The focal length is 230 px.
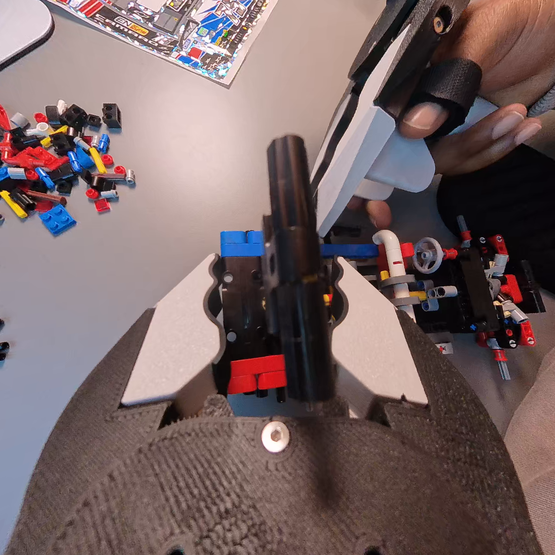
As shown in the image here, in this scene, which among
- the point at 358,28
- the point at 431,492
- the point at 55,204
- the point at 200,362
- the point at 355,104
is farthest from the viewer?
the point at 358,28

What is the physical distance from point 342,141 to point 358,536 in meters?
0.148

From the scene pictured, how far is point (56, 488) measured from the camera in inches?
1.80

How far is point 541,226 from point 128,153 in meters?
0.363

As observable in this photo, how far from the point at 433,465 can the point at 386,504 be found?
0.043 feet

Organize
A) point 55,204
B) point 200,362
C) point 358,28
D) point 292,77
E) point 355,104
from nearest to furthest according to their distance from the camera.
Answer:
point 200,362
point 355,104
point 55,204
point 292,77
point 358,28

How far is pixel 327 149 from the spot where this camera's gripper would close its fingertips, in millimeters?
78

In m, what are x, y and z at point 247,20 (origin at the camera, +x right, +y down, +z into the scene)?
(-0.031, -0.264, 0.239)

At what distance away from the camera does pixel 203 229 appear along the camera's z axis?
0.606 feet

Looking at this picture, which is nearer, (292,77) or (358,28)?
(292,77)

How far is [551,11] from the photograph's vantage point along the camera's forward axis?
0.364 feet

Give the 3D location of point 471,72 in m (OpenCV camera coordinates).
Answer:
(0.088, -0.093, 0.106)

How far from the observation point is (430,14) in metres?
0.096

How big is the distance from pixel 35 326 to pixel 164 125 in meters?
0.180

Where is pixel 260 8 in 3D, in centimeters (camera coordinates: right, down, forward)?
(-1.8, -28.4, 24.5)

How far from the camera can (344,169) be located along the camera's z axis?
0.396 ft

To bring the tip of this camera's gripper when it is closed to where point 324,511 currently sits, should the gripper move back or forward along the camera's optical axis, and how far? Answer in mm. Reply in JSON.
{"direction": "back", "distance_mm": 112}

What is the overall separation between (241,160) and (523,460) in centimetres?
32.5

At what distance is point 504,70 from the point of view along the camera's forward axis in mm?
127

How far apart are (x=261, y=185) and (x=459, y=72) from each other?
0.448ft

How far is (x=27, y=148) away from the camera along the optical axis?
174 millimetres

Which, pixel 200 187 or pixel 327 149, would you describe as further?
pixel 200 187

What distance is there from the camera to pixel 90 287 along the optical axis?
0.535 feet

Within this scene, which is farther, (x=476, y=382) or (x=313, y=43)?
(x=313, y=43)

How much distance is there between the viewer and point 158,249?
0.176 meters

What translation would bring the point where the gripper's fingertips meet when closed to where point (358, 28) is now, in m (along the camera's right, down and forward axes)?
(0.091, -0.264, 0.107)

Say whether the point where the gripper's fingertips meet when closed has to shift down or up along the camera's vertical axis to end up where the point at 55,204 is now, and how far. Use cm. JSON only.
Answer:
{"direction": "up", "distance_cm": 3.9}
